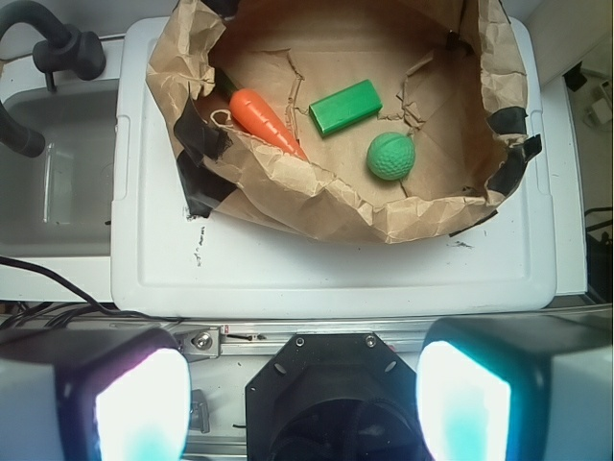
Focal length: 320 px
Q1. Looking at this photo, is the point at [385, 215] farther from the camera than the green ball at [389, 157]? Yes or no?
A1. No.

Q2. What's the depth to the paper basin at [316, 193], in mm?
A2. I'd say 176 mm.

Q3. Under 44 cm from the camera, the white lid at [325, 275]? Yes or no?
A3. Yes.

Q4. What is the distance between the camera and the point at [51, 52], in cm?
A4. The point at [51, 52] sits about 28.9 cm away.

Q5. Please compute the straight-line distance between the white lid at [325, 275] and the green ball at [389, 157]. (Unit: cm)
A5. Roughly 11.3 cm in a straight line.

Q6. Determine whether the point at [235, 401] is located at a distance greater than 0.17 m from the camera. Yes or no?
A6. Yes.

